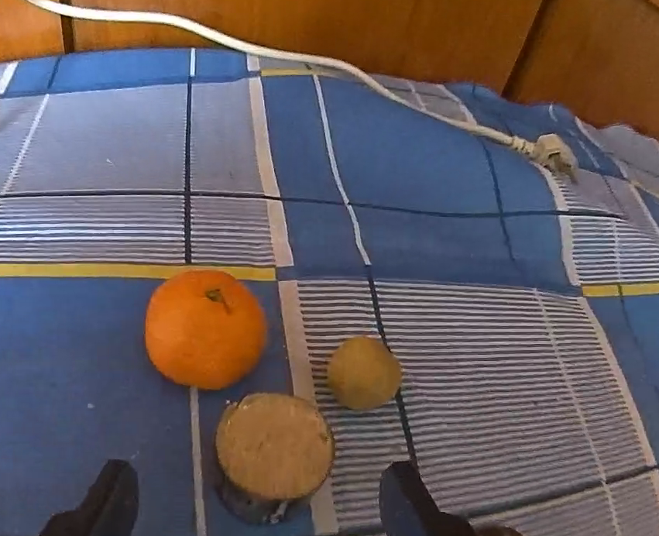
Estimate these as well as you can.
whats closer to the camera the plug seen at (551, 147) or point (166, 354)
point (166, 354)

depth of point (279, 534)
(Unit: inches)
approx. 5.0 inches

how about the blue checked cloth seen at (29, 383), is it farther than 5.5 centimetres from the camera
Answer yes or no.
yes

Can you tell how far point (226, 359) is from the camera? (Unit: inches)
approx. 5.6 inches

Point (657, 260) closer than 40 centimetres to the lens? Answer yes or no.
yes

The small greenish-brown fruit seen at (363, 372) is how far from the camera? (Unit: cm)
approx. 15.3 centimetres

